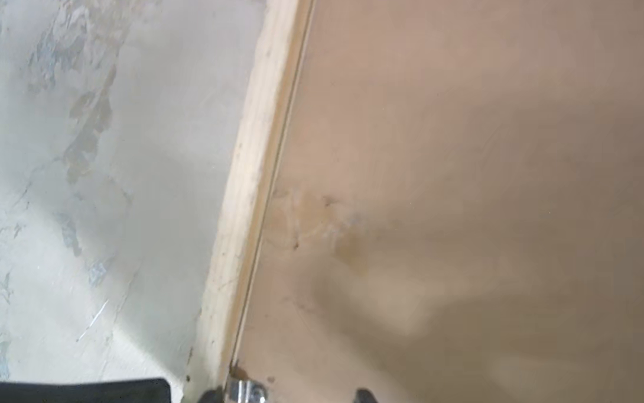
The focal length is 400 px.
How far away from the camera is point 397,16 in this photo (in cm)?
13.1

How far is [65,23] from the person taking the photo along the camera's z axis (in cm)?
25.1

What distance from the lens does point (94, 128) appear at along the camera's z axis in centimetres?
22.4

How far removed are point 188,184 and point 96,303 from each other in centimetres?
9.4

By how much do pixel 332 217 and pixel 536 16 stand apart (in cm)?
8.0

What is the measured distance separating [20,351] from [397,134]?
284 millimetres

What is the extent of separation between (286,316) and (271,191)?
0.044 metres

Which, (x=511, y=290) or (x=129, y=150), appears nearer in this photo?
(x=511, y=290)

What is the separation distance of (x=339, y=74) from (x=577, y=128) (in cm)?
7.2

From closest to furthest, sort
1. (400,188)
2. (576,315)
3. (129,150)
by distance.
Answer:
(576,315) → (400,188) → (129,150)

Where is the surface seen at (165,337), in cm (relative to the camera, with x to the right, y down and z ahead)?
(-7.4, 6.0, 18.3)

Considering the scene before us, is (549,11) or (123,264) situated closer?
(549,11)

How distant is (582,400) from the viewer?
0.345 ft

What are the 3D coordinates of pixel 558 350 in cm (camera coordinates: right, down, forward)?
(5.9, 3.5, 10.8)

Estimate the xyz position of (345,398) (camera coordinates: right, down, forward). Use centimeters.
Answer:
(0.7, 6.1, 13.6)

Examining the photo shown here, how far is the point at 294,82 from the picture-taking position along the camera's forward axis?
15.2 centimetres

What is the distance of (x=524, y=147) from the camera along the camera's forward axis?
0.112 metres

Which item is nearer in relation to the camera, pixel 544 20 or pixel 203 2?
pixel 544 20

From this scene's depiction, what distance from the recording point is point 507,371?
0.113 m

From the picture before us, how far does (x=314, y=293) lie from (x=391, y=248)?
3.3cm

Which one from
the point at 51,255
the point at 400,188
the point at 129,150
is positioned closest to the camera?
the point at 400,188

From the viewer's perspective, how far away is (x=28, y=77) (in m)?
0.273

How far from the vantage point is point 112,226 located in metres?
0.210
